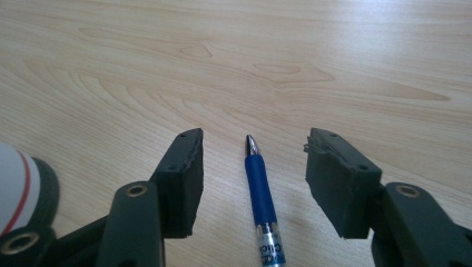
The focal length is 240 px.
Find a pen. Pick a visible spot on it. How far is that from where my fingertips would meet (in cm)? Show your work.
Where the fingertips would meet: at (254, 147), depth ≈ 11.2 cm
Pen: at (269, 241), depth ≈ 11.8 cm
Ahead = object depth − fingertip depth = 11.8 − 11.2 = 0.6 cm
Right of the fingertips ≈ 0.8 cm
Down from the fingertips ≈ 4.7 cm
Total distance = √(ahead² + right² + down²) = √(0.6² + 0.8² + 4.7²) = 4.8 cm
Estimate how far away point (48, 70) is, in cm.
22.1
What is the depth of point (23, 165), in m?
0.141
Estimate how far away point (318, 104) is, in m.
0.166
